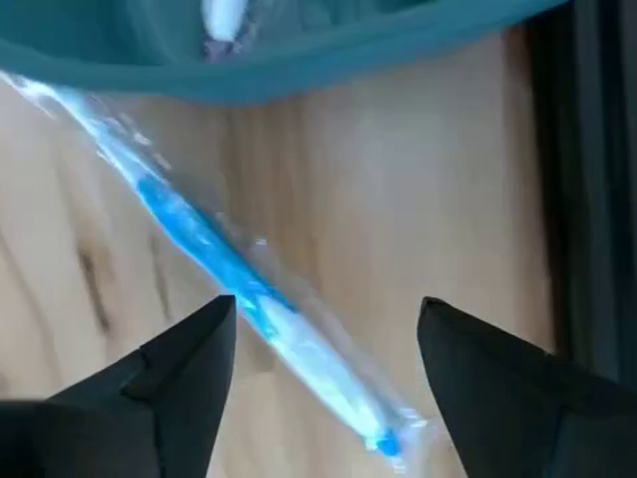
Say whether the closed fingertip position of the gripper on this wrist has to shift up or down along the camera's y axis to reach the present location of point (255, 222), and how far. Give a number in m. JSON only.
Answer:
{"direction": "up", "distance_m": 0.024}

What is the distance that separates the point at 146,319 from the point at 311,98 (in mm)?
86

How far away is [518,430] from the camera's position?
70mm

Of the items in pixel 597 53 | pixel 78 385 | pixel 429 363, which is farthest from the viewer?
pixel 597 53

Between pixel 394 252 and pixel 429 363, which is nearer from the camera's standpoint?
pixel 429 363

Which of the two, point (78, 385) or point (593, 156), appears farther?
point (593, 156)

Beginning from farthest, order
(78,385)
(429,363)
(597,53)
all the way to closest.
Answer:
(597,53) → (429,363) → (78,385)

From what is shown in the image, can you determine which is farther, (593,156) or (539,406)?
(593,156)

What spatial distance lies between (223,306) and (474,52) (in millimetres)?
109

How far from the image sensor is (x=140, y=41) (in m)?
0.12

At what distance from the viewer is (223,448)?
14.1cm

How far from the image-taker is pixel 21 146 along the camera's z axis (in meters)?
0.12

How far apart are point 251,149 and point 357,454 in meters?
0.11

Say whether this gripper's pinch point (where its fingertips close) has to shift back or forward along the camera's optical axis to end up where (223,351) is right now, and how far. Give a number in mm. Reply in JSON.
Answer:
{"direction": "back", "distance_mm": 19}

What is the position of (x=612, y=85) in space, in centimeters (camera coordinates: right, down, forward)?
(8.3, -4.3, 12.8)

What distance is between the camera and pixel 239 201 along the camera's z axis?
133mm

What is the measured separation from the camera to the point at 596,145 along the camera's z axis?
129 mm

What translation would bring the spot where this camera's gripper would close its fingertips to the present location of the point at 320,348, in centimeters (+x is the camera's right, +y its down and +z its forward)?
(-0.2, 1.7, 3.2)

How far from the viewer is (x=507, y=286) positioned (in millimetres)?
147

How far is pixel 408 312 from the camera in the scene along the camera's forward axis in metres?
0.14

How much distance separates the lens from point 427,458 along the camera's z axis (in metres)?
0.15

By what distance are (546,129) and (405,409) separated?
102 millimetres

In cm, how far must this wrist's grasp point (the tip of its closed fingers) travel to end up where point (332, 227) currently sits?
3.6

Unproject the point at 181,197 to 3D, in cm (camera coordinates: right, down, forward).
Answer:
(-4.3, -1.3, 13.1)

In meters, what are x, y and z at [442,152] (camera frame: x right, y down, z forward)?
(0.039, -0.028, 0.140)

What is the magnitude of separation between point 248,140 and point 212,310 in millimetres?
60
